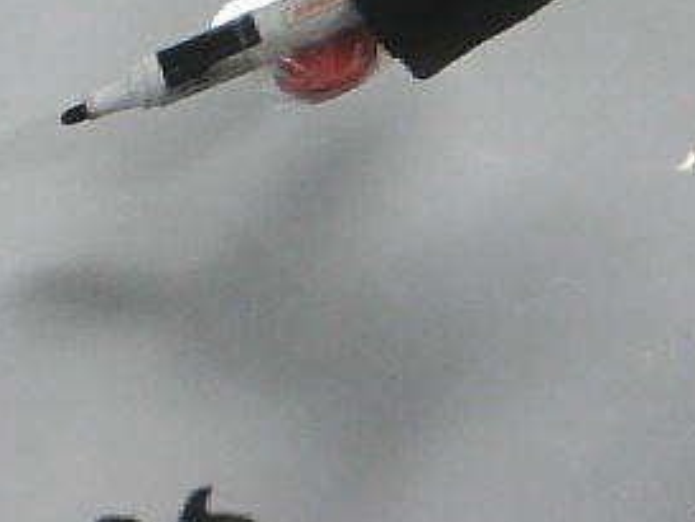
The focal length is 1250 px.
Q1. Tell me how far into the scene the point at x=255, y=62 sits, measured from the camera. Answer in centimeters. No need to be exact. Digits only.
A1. 33

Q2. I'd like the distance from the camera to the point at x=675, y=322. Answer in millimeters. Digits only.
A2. 571

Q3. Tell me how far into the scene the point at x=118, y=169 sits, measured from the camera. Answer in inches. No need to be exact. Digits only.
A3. 16

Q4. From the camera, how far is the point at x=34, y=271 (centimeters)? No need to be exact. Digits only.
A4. 39

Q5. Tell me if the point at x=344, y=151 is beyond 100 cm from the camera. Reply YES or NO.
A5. NO

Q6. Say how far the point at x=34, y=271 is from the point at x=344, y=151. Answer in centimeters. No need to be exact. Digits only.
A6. 13

